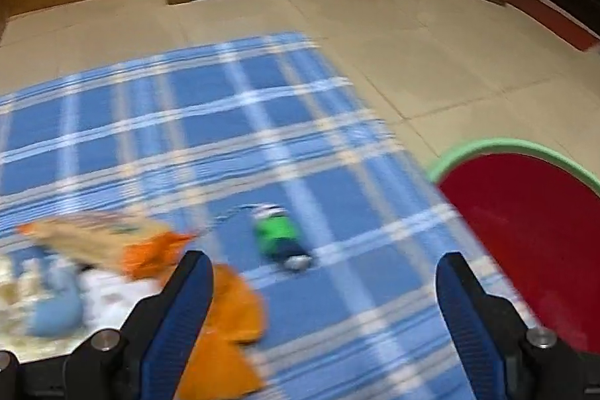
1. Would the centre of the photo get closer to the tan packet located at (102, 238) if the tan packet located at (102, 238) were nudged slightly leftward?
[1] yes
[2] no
[2] no
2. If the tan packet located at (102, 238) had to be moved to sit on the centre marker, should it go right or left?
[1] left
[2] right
[2] right
